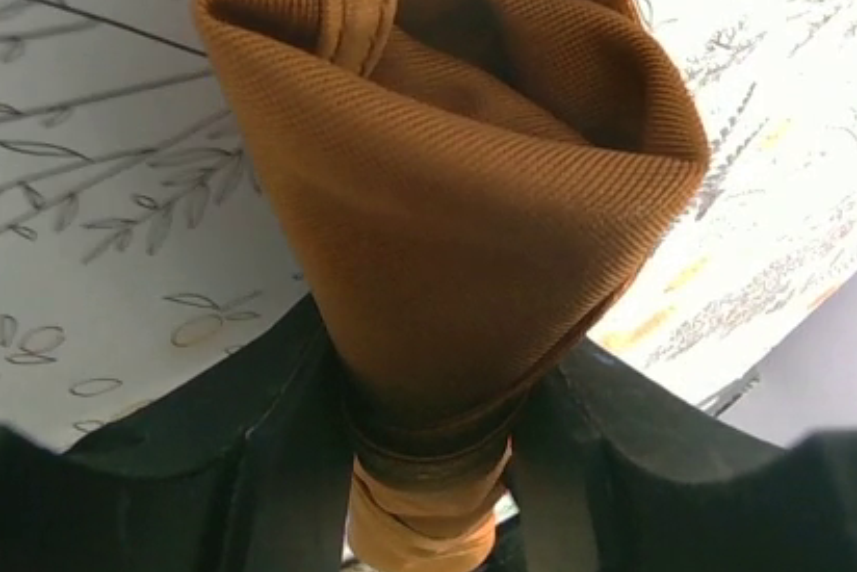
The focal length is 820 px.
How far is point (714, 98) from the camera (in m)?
0.187
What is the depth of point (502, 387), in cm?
9.7
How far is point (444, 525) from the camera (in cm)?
12.9
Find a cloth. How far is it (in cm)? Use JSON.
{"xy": [475, 134], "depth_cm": 7.2}
